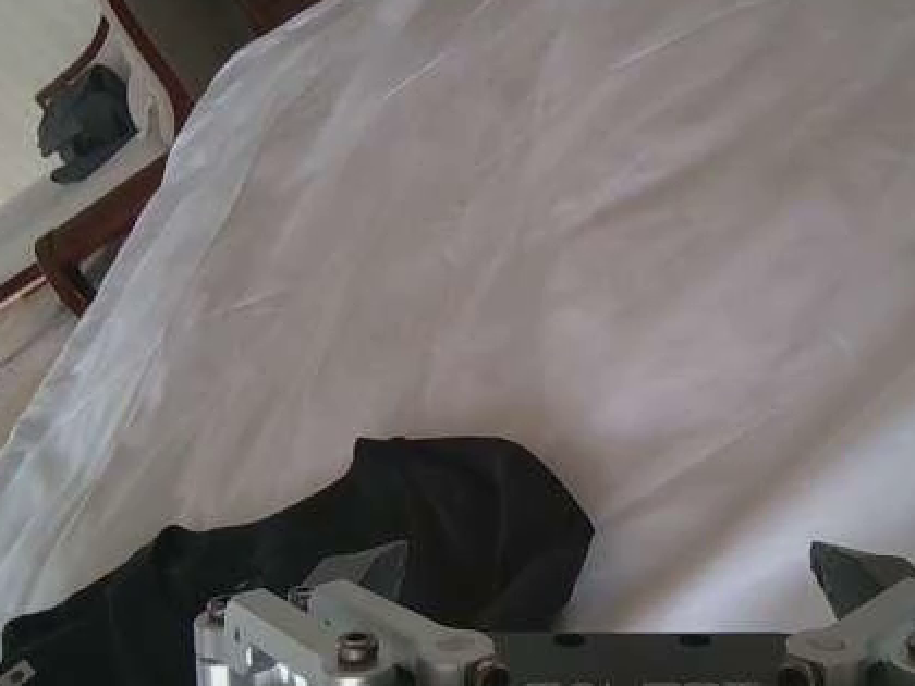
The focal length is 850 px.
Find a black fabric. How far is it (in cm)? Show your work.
Pixel: (88, 123)
Opposite edges: (46, 155), (125, 89)
Span in the image = √((125 - 46)² + (155 - 89)²) = 103 px
Actual span ≈ 38.0 cm
Depth = focal length × actual span / span in the image = 850 × 38.0 / 103 = 313.6 cm
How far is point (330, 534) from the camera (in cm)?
43.6
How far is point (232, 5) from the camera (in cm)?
303.8
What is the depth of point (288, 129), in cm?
96.5
